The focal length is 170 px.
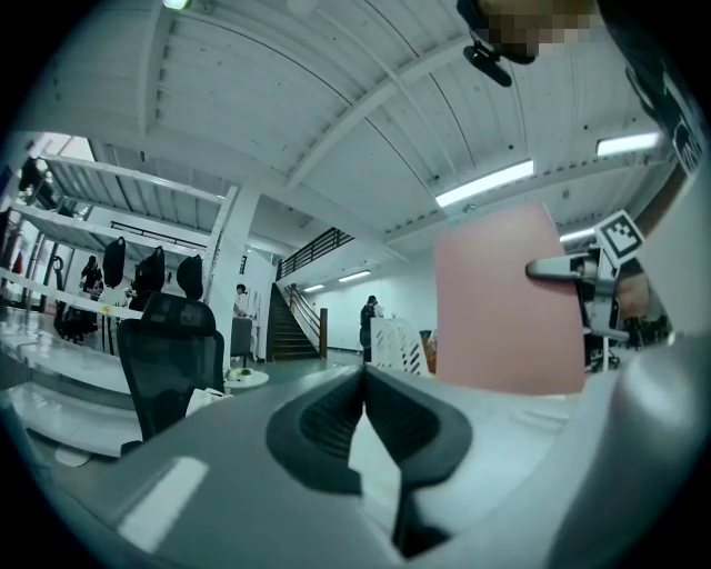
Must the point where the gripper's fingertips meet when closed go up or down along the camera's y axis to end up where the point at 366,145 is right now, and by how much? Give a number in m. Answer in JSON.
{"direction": "up", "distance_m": 1.517}

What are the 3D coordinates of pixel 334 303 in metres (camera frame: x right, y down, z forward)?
(-0.732, 0.637, 5.186)

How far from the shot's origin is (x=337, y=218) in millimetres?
2403

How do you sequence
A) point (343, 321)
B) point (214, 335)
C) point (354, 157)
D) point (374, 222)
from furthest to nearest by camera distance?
point (343, 321), point (374, 222), point (354, 157), point (214, 335)

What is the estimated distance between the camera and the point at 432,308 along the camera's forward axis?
11.007 ft

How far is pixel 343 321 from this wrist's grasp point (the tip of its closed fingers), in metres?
4.846

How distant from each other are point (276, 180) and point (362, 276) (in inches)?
133.78

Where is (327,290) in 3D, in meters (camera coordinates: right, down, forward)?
(-1.039, 0.232, 5.521)

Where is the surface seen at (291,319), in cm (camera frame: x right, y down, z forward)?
(-181.9, 98.0, 434.2)

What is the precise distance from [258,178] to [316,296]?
4.525 metres

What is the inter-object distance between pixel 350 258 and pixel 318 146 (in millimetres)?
2909

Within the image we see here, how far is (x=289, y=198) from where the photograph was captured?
6.251 ft

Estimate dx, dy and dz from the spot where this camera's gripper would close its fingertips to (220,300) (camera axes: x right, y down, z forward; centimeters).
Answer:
(-118.0, 9.1, 107.9)

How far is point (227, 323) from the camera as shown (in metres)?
1.191

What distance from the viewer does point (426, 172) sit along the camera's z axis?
1.767m

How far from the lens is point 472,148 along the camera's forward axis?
133.7 cm

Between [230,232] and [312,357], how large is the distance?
3288 mm

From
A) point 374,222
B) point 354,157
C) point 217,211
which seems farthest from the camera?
point 374,222

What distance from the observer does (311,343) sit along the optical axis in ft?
13.223

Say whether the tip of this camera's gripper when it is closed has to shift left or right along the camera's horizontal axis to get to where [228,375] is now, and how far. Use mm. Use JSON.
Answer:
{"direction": "left", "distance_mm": 854}

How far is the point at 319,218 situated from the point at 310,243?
307.0 centimetres

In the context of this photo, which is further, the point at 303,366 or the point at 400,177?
the point at 303,366

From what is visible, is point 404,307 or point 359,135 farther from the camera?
point 404,307

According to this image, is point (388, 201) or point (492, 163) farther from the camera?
point (388, 201)

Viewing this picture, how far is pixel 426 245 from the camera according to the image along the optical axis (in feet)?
11.560

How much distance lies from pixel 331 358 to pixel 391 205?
3402mm

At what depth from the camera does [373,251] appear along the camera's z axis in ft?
12.343
